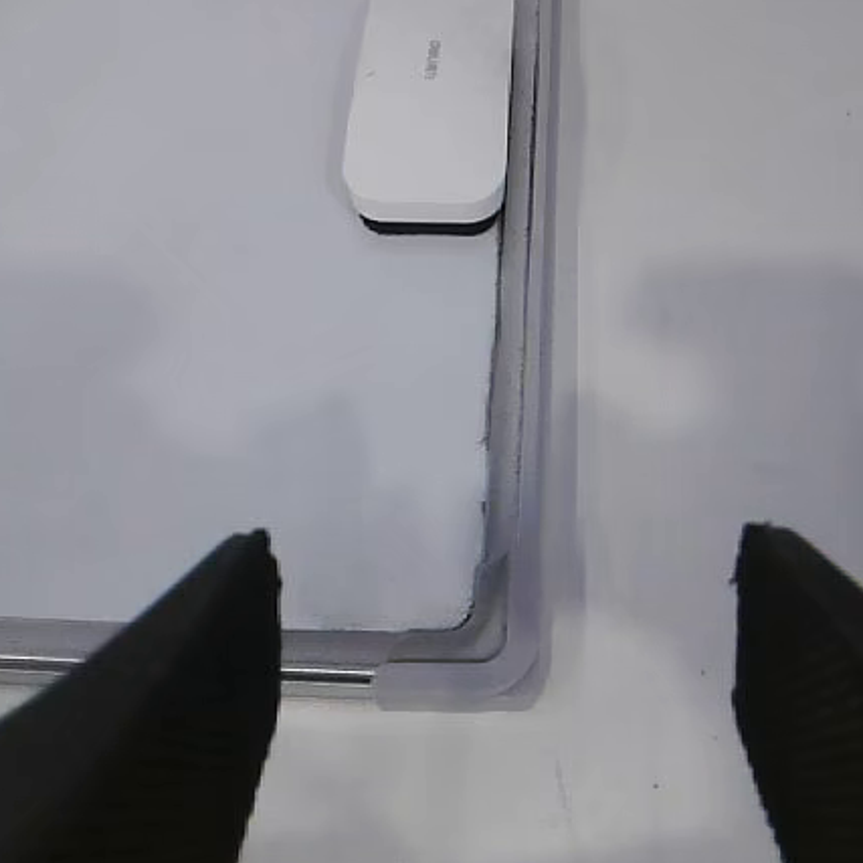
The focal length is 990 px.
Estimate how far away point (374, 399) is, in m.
0.346
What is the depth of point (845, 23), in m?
0.464
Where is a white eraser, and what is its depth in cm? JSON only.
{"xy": [423, 168], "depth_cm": 37.2}
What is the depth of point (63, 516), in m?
0.323
